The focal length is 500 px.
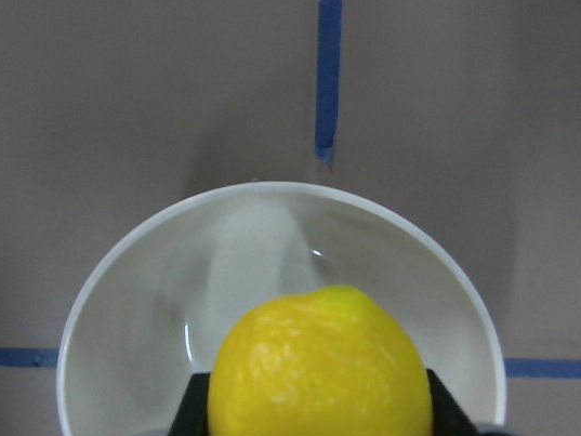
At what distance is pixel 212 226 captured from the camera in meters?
0.223

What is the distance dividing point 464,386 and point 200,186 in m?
0.141

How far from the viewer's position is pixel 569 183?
227 millimetres

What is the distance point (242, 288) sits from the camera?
231 mm

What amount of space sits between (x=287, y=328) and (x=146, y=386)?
0.349 feet

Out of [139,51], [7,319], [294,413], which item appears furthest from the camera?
[7,319]

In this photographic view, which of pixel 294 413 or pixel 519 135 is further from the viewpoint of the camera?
pixel 519 135

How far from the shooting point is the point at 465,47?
8.53 inches

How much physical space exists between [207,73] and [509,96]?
0.431ft

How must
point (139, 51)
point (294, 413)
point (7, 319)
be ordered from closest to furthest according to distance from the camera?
point (294, 413) < point (139, 51) < point (7, 319)

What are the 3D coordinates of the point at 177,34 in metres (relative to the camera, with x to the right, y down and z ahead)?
(-0.049, -0.080, 0.217)

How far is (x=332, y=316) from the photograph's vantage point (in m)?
0.140

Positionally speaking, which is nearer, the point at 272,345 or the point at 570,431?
the point at 272,345

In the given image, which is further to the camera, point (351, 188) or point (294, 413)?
point (351, 188)

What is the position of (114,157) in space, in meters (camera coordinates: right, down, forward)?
(-0.080, -0.028, 0.227)

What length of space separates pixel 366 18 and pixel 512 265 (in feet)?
0.423

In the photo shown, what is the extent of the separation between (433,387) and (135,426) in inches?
4.93

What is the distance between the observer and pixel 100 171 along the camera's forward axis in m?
0.228

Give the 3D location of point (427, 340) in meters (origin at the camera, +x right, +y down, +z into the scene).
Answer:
(0.062, 0.055, 0.231)

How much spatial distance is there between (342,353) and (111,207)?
0.144 m

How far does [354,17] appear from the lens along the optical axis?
215 millimetres

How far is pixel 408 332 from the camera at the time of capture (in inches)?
9.32

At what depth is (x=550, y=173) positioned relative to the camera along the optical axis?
226 millimetres
